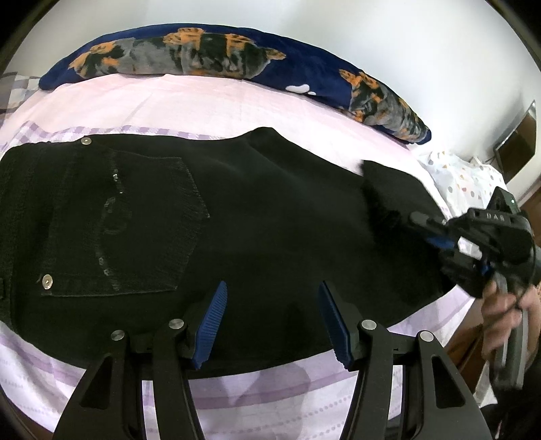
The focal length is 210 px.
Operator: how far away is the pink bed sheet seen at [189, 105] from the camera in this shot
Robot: Close to 25 cm.
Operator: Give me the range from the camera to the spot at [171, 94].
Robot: It's roughly 25 cm from the lens.
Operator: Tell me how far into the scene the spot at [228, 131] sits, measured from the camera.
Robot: The camera is 24 cm from the spot at [228, 131].
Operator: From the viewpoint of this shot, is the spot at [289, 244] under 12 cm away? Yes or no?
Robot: no
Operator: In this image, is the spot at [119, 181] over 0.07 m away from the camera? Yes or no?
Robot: yes
